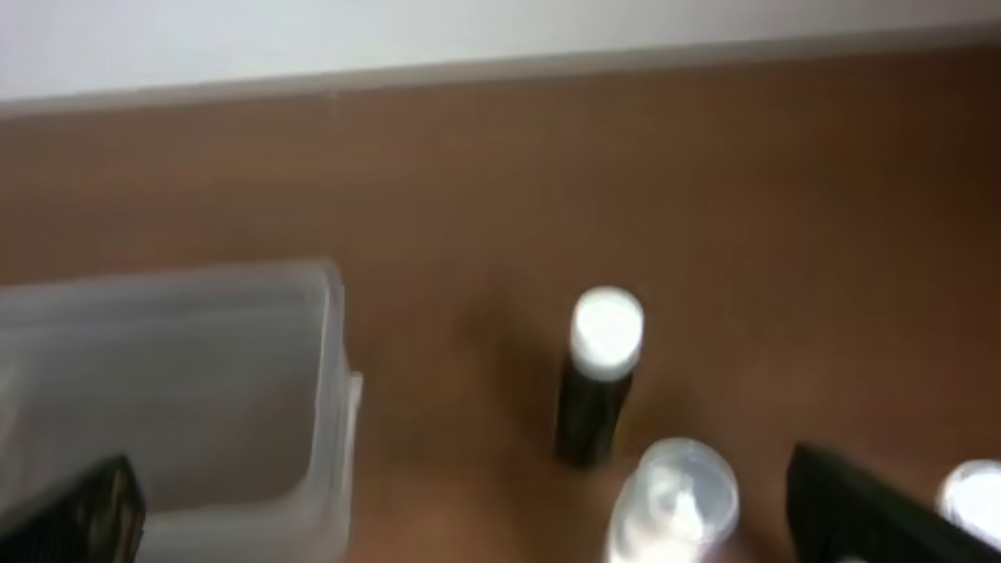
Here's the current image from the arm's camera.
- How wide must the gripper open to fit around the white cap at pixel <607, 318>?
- ~2.9 centimeters
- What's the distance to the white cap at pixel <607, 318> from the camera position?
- ~26.5 centimeters
